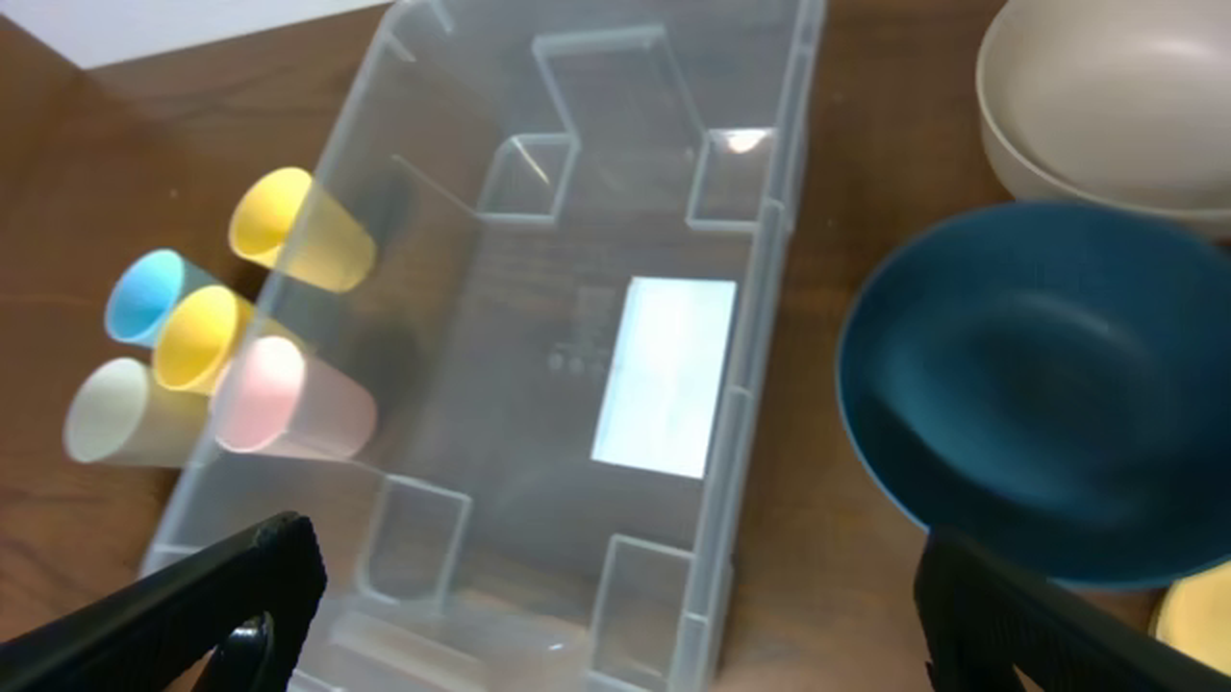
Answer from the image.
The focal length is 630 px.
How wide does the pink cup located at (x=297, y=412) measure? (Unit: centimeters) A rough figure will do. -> That'd be about 6 cm.
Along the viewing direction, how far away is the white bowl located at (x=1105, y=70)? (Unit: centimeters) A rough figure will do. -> About 35 cm.
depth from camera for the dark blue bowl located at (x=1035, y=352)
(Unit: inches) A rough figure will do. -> Roughly 12 in.
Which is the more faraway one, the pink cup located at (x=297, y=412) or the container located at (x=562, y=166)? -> The more distant is the container.
